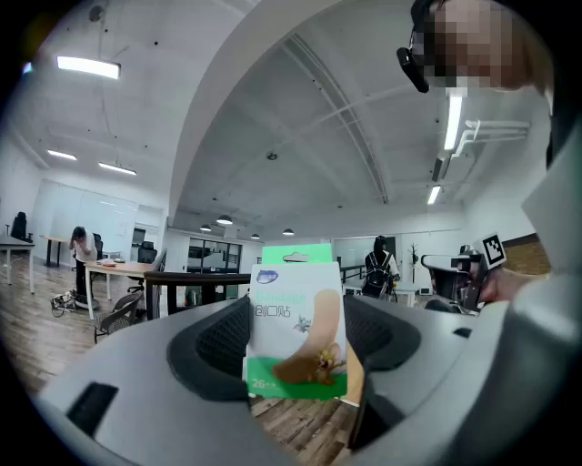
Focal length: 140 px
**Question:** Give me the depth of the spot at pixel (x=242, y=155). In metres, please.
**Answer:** 3.009 metres

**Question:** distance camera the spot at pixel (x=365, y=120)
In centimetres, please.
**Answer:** 182.7 centimetres

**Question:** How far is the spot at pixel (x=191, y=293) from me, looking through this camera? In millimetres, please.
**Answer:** 5988 millimetres

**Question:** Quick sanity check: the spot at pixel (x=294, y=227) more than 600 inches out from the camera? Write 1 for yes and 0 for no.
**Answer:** 0

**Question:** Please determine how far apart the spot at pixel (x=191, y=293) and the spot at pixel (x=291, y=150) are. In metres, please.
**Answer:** 8.098 metres

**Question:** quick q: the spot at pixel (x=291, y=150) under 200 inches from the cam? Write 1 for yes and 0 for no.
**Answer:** 1

